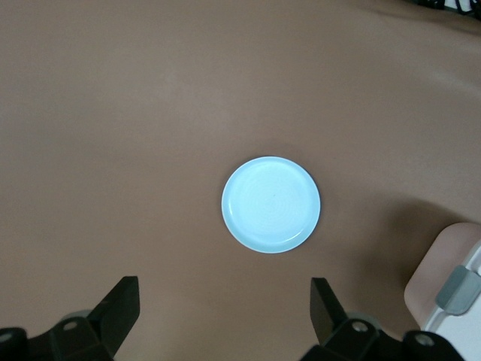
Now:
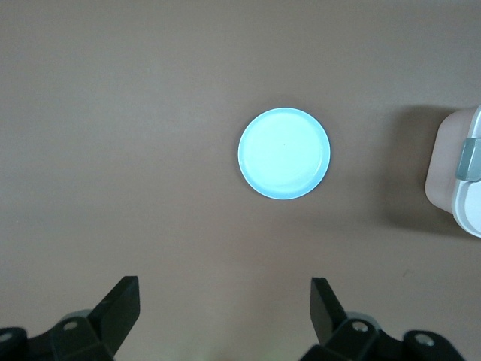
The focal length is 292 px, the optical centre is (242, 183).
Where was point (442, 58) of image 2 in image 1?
[467, 161]
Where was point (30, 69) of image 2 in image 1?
[49, 38]
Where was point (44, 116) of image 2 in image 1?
[49, 88]
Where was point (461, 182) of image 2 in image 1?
[438, 308]
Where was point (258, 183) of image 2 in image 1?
[235, 224]
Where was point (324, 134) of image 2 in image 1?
[317, 198]
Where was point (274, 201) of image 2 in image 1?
[246, 249]
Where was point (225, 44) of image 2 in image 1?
[246, 75]
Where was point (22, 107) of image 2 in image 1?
[30, 72]
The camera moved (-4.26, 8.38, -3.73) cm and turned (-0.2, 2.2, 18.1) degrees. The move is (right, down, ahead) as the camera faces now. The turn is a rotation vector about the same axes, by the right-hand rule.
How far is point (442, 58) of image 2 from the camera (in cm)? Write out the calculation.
Match in image 1: (467, 161)
Lens distortion: small
With the camera's turn undone = (467, 161) rotated by (0.2, -2.2, -18.1) degrees = (433, 95)
Shift in y = 95 − 58 = 37 px
Pixels from centre = 95 − 183 = -88 px
Depth = (focal length × move down − pixels from centre × move ahead) ÷ shift = (292 × 8.38 − (-88) × (-3.73)) ÷ 37 = (2446.96 − 328.24) ÷ 37 = 2118.72 ÷ 37 = 57.3 cm
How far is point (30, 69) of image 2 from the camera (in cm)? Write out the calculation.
Match in image 1: (49, 38)
Lens distortion: small
With the camera's turn undone = (49, 38) rotated by (0.2, -2.2, -18.1) degrees = (-5, 104)
Shift in x = -5 − 30 = -35 px
Pixels from centre = -5 − 242 = -247 px
Depth = (focal length × move right − pixels from centre × move ahead) ÷ shift = (292 × (-4.26) − (-247) × (-3.73)) ÷ (-35) = (-1243.92 − 921.31) ÷ (-35) = -2165.23 ÷ (-35) = 61.9 cm
